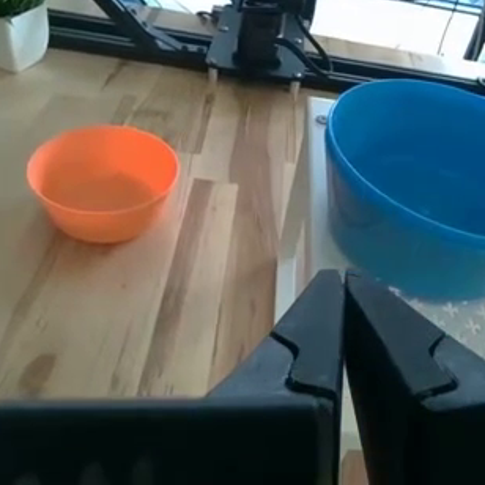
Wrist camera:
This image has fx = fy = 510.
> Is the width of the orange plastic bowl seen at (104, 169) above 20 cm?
no
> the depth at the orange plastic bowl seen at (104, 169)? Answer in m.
roughly 0.460 m
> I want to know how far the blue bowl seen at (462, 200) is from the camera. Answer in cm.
roughly 26.3 cm
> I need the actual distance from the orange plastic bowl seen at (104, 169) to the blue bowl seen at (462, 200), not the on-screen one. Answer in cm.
roughly 32.6 cm
